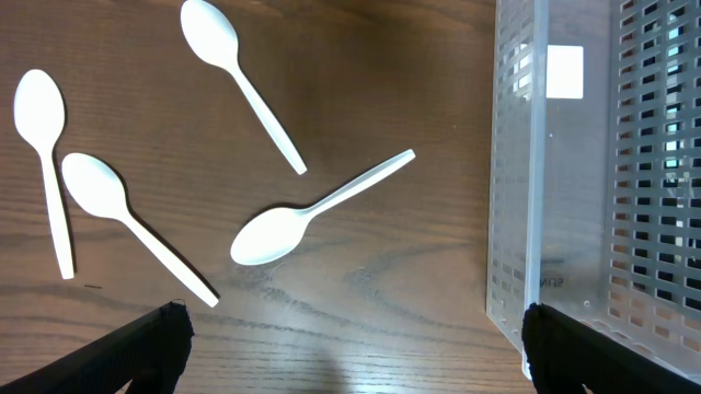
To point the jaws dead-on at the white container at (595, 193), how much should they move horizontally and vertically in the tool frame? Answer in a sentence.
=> Move the gripper 21.1 centimetres right and 6.0 centimetres down.
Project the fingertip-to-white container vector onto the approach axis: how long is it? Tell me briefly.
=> Looks like 20.8 centimetres.
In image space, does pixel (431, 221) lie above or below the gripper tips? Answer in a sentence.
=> In the image, pixel (431, 221) is above the gripper tips.
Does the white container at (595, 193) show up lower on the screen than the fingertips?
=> No.
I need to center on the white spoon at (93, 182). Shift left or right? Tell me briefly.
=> Left for the white spoon at (93, 182).
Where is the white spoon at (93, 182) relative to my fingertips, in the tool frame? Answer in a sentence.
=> In the end effector's own frame, reaching the white spoon at (93, 182) takes a move of 21.0 centimetres left, 4.2 centimetres down and 18.9 centimetres forward.
